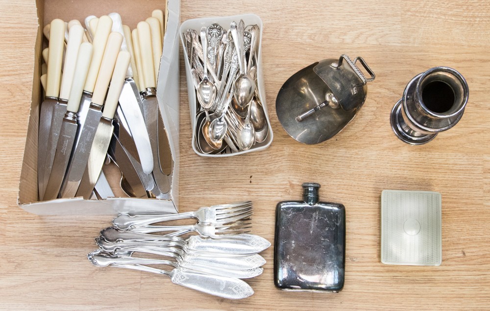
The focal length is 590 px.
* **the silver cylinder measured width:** 8 cm
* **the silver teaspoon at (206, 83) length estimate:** 10 cm
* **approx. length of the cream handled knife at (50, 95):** 23 cm
